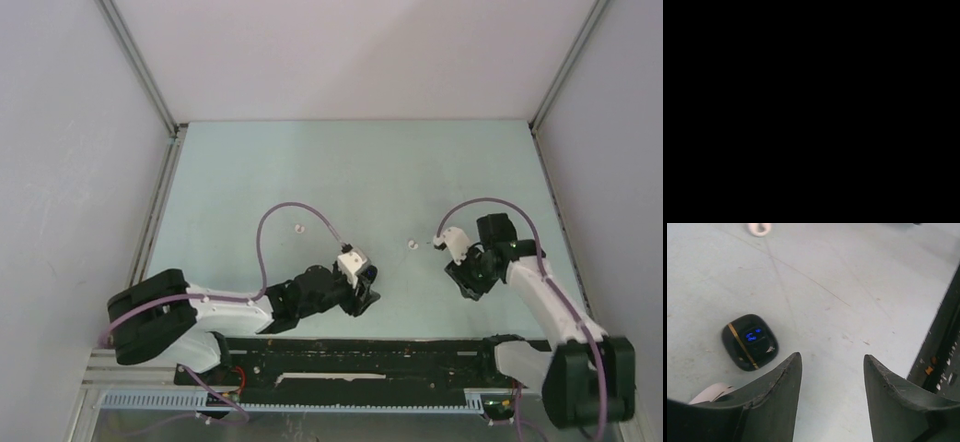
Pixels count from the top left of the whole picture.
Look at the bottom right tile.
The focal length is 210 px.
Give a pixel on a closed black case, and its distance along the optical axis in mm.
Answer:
(749, 342), 200 mm

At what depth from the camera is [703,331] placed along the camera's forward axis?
8.81 inches

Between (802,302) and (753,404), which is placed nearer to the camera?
(753,404)

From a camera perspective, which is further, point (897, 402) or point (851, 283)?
point (851, 283)

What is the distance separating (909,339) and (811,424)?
0.14 metres

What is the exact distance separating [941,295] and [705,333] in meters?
0.28

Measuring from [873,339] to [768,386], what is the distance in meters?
0.17

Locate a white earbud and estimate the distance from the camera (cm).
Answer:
[759, 226], 26.6 cm

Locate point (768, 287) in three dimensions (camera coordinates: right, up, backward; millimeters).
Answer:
(-50, 51, -245)

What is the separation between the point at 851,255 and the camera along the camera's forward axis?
268mm

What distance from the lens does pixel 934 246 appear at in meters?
0.28

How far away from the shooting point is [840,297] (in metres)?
0.25

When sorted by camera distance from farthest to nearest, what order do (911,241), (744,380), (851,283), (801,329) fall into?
1. (911,241)
2. (851,283)
3. (801,329)
4. (744,380)

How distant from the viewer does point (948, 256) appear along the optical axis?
0.28 metres

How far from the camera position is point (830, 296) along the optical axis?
247 mm

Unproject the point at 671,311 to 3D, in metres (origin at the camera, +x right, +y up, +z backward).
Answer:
(-0.144, 0.022, -0.229)

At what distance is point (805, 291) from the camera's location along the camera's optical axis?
0.808 ft

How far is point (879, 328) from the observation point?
237mm

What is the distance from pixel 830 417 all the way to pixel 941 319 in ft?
0.60
